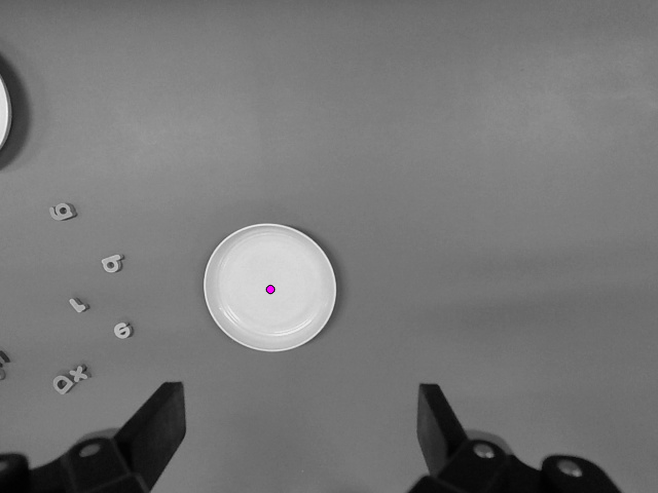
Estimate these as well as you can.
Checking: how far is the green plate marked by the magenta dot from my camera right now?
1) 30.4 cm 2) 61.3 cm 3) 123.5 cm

2

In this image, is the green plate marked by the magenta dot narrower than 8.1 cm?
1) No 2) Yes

1

